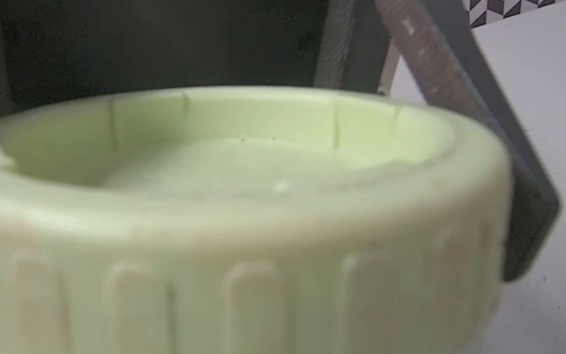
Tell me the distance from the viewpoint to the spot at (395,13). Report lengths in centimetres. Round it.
10 centimetres
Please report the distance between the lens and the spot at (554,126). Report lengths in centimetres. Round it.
51 centimetres
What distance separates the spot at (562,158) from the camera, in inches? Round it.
19 inches
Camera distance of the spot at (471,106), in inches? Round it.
3 inches
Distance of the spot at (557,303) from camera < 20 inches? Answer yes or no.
yes
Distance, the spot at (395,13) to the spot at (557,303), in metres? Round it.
0.31 metres
